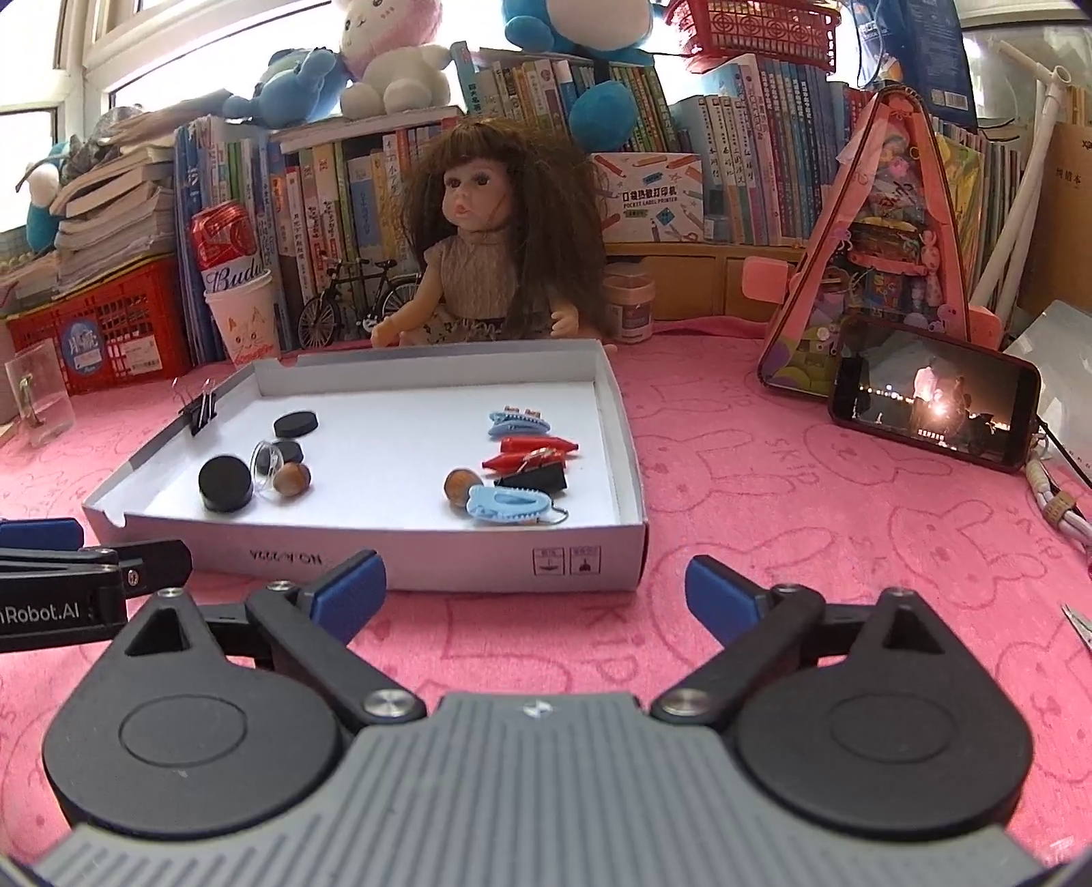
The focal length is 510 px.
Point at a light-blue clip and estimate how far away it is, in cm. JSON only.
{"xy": [506, 420], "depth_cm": 32.2}
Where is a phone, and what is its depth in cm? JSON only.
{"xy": [923, 389], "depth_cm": 28.1}
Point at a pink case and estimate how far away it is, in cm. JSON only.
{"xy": [881, 254], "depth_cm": 29.7}
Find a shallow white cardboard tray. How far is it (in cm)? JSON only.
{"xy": [403, 417], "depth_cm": 35.4}
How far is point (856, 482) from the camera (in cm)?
25.9
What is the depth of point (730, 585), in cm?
10.6
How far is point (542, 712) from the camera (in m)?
0.055
